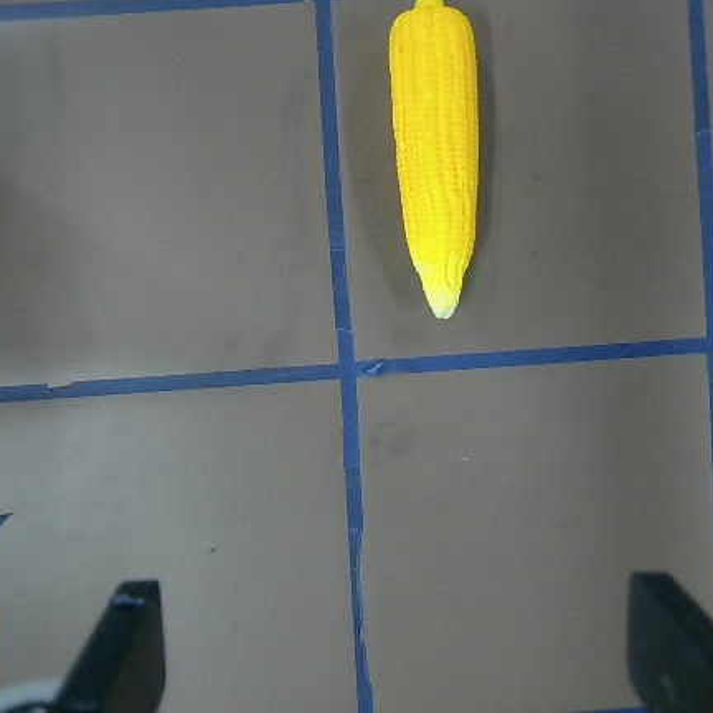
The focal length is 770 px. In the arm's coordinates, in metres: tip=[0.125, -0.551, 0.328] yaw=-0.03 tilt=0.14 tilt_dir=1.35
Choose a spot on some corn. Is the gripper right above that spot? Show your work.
Corn: at (431, 37)
Where the gripper would land: (344, 428)
Error right in the image ≈ 0.052 m
Error up in the image ≈ 0.229 m
Image right, in the arm's axes = (cos(yaw), sin(yaw)) = (cos(-0.03), sin(-0.03)) = (1.000, -0.030)
Image up, in the arm's axes = (-sin(yaw), cos(yaw)) = (0.030, 1.000)
Move = error right * image right + error up * image up = 0.052 * (1.000, -0.030) + 0.229 * (0.030, 1.000) = (0.059, 0.227) m
New position = tip + move = (0.125, -0.551) + (0.059, 0.227) = (0.184, -0.324) m
Distance to move = sqrt(0.059^2 + 0.227^2) = 0.235 m
Lined up (within 0.02 m)? 0.235 >= 0.02, so no
